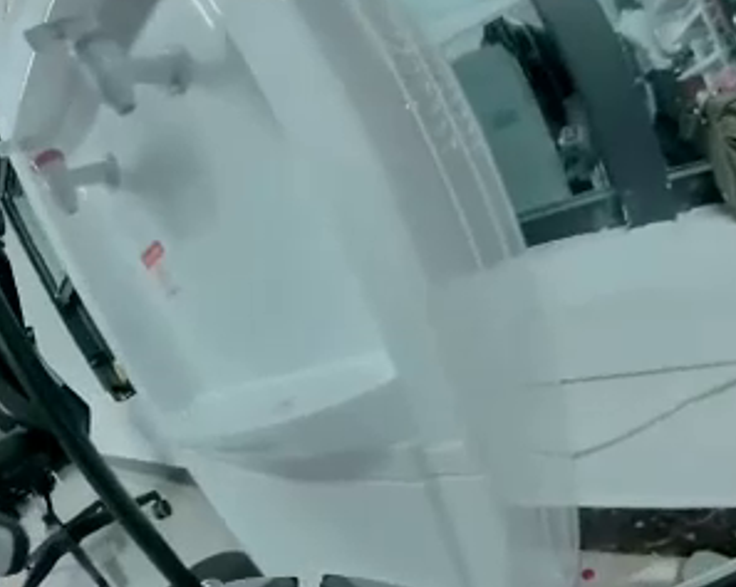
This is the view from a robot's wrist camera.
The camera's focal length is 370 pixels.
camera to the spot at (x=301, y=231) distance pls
It's about 19.4 centimeters away.
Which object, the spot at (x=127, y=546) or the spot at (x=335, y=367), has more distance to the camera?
The spot at (x=127, y=546) sits farther back.
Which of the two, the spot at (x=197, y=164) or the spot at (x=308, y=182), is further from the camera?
That's the spot at (x=197, y=164).
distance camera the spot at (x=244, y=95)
That's 18.0 centimeters.
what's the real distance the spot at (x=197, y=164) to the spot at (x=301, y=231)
Straight line: 8.4 centimeters.
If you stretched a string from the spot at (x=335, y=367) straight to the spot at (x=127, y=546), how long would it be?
My estimate is 122.6 centimeters.
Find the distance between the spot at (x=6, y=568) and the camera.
Maybe 8.5 centimeters.
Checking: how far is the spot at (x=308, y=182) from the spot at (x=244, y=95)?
I get 5.8 centimeters.
